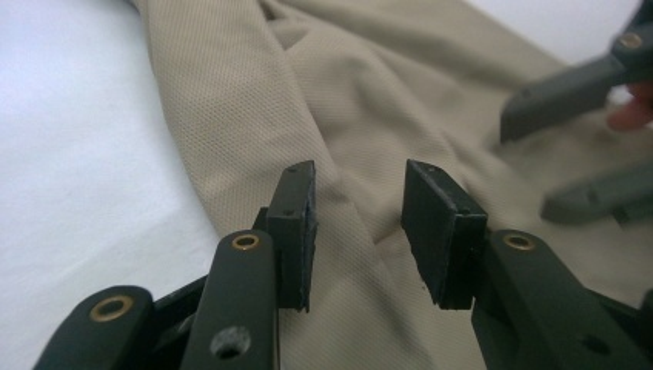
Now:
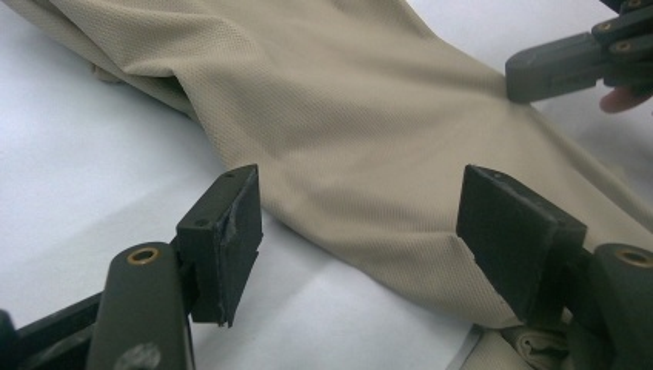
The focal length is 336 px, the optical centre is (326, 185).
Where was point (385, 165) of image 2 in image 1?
[318, 54]
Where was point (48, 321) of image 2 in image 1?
on the gripper
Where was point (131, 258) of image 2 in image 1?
on the gripper
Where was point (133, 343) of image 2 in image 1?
on the gripper
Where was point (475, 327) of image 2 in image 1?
hidden
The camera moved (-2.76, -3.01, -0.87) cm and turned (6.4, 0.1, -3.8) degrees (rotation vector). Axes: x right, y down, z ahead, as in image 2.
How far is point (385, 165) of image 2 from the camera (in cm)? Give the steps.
Match in image 1: (318, 54)
Lens distortion: small
Without the rotation = (318, 54) rotated by (-6.4, -0.1, 3.8) degrees = (325, 95)
Shift in y = 95 - 165 = -70 px
Pixels from centre = 95 - 185 = -90 px
Depth = (focal length * move down - pixels from centre * move ahead) / shift = (336 * (-3.01) - (-90) * (-0.87)) / (-70) = (-1011.36 - 78.3) / (-70) = -1089.66 / (-70) = 15.6 cm
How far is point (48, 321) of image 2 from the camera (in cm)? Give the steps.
Match in image 1: it moves with the camera, so can't triangulate
Estimated depth: about 5.9 cm
